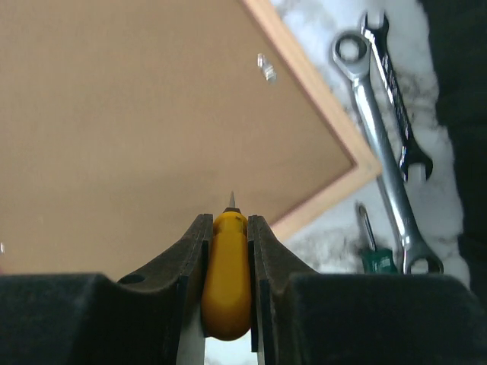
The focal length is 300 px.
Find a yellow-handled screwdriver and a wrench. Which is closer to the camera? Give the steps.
Yellow-handled screwdriver: pixel (227, 294), depth: about 9.0 cm
Wrench: pixel (355, 68), depth: about 24.4 cm
Depths: 9.0 < 24.4
Answer: yellow-handled screwdriver
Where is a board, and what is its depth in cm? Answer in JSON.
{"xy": [142, 112], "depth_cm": 24.8}
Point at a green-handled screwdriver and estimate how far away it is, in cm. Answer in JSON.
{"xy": [377, 260], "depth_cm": 24.3}
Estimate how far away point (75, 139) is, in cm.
24.9
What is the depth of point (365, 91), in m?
0.248
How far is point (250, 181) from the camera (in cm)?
25.0
